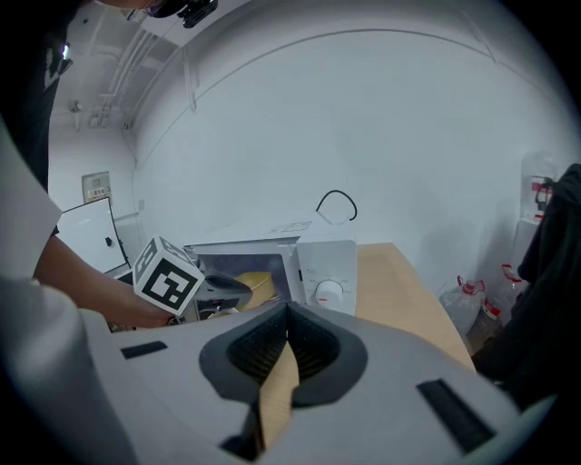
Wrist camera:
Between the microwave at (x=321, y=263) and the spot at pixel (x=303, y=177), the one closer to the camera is the microwave at (x=321, y=263).
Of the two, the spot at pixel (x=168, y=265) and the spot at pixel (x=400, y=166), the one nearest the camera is the spot at pixel (x=168, y=265).
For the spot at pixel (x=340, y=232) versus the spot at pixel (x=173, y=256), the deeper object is the spot at pixel (x=340, y=232).
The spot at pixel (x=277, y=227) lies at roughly 30.1 cm from the camera.
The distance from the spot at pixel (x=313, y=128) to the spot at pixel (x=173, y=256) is 78.0 cm.
